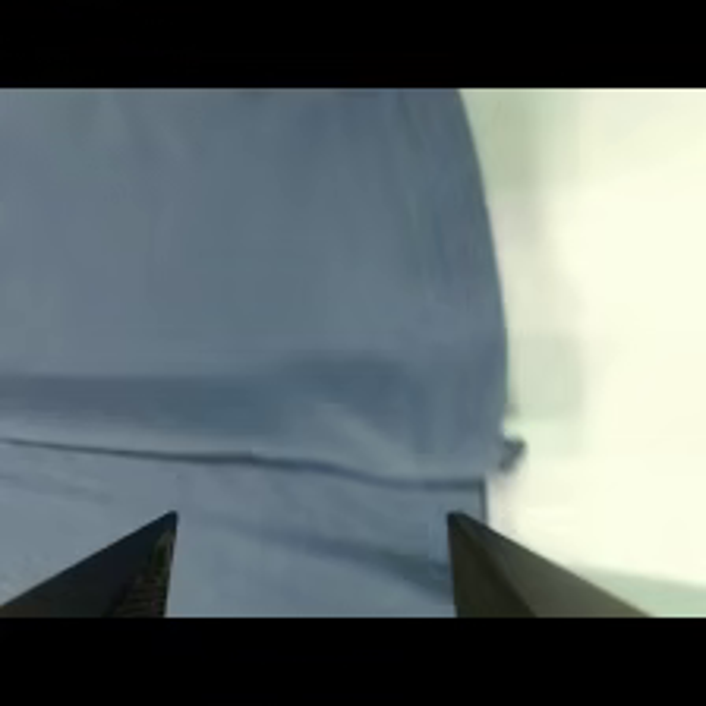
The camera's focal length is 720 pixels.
Is pixel x=650, y=184 farther from the camera than pixel x=222, y=490, or is it the other way around? -> pixel x=222, y=490
How far from the camera would you say pixel x=329, y=171 is, in cm? -> 21
Depth estimate for pixel x=449, y=237, please. (in cm) -> 20
Could you estimate how far pixel x=512, y=477 is from the camera, in cm? -> 23
Distance of pixel x=260, y=256 from the lens, in cm? -> 24
Need depth of pixel x=653, y=546 from the camera. (in cm) -> 22
